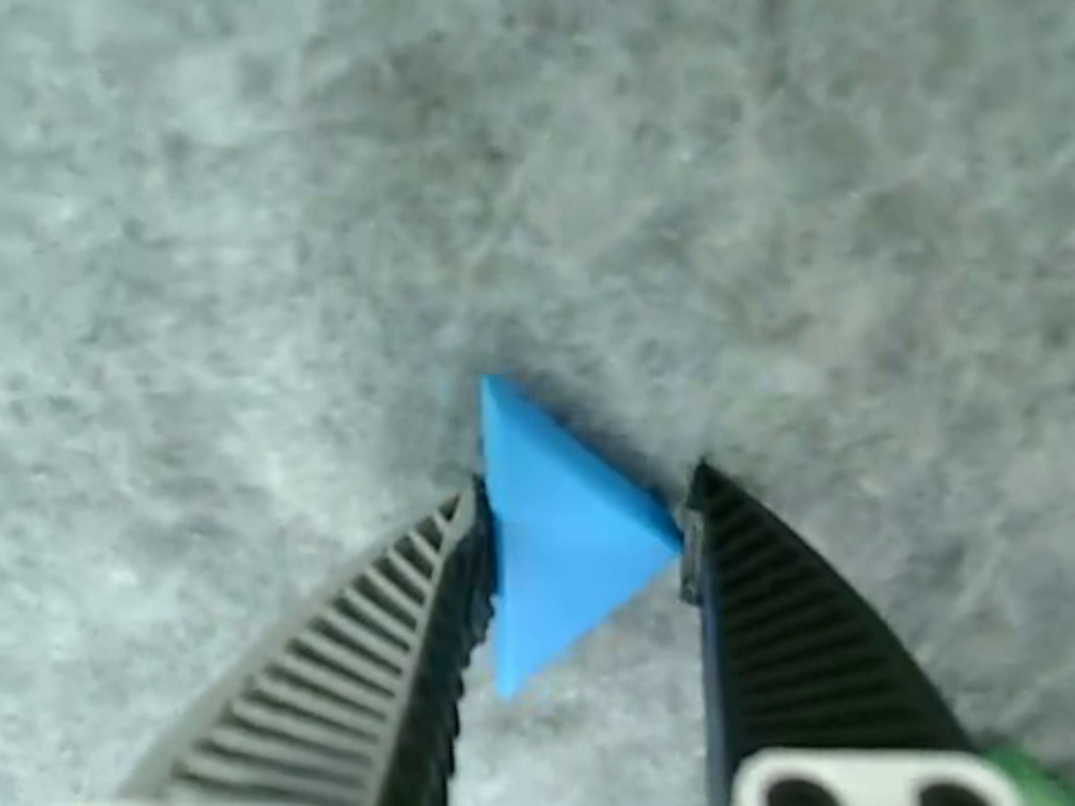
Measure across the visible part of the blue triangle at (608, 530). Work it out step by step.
Actual span ~ 2.3 cm
Opposite edges: (497, 537), (678, 527)
Span in pixels = sqrt((678 - 497)**2 + (537 - 527)**2) = 181 px
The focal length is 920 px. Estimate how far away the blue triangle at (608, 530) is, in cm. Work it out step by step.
Distance = focal length * actual span / span in pixels = 920 * 2.3 / 181 = 11.7 cm
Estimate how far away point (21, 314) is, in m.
0.096
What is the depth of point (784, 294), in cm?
10.5
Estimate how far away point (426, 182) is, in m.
0.094
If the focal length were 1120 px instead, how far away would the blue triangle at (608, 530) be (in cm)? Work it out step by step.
Distance = focal length * actual span / span in pixels = 1120 * 2.3 / 181 = 14.2 cm
